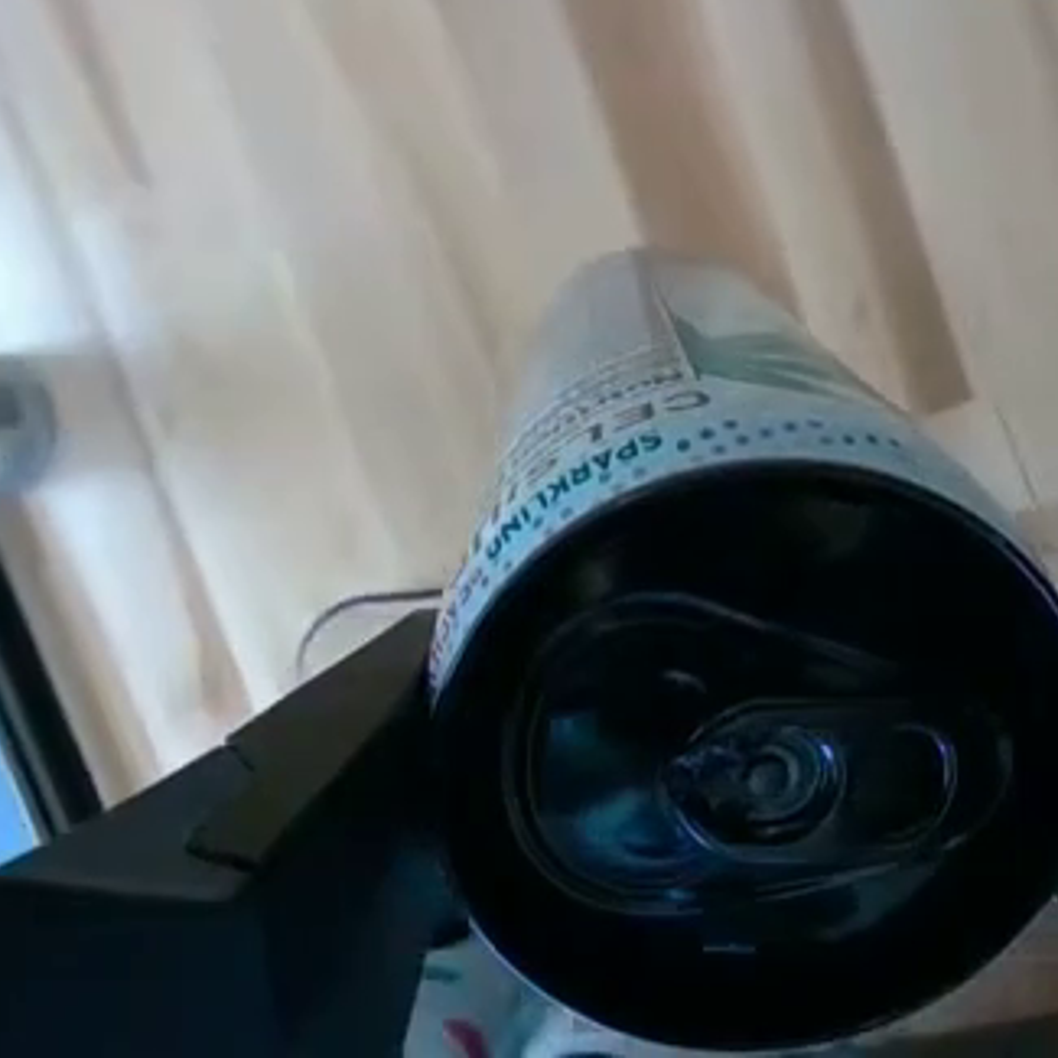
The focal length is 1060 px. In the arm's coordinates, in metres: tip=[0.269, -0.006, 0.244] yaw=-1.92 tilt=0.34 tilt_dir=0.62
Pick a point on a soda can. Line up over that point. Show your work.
Soda can: at (750, 704)
Going straight down, the gripper lands at: (755, 663)
Gap right in the image ≈ 0.005 m
Gap up in the image ≈ 0.006 m, after correcting for the viewing angle (in raw pixels, the point is below the landing spot)
Image right, in the arm's axes = (cos(yaw), sin(yaw)) = (cos(-1.92), sin(-1.92)) = (-0.342, -0.940)
Image up, in the arm's axes = (-sin(yaw), cos(yaw)) = (0.940, -0.342)
Move = gap right × image right + gap up × image up = 0.005 × (-0.342, -0.940) + 0.006 × (0.940, -0.342) = (0.004, -0.007) m
Target = tip + move = (0.269, -0.006) + (0.004, -0.007) = (0.273, -0.013) m
Length of the move = √(0.004² + (-0.007)²) = 0.008 m
Lined up before moving (within 0.02 m)? 0.008 < 0.02, so yes
